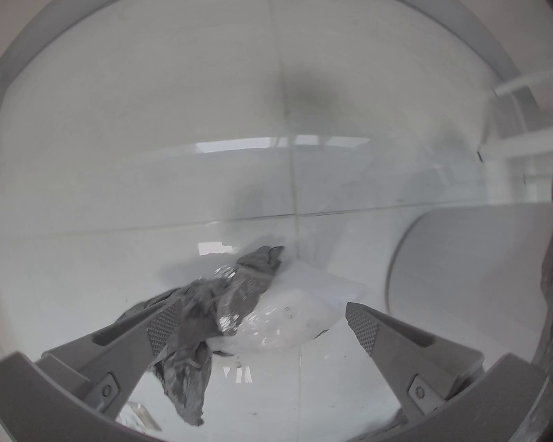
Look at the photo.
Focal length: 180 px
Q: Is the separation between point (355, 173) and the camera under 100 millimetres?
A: No
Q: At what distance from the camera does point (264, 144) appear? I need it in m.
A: About 0.174 metres.
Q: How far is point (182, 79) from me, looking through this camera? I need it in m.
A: Close to 0.153 metres.
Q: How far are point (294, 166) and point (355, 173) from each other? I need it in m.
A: It comes to 0.071 metres.
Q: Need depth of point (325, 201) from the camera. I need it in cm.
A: Close to 18.8 centimetres.
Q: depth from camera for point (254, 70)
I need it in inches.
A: Estimated at 6.5 inches.
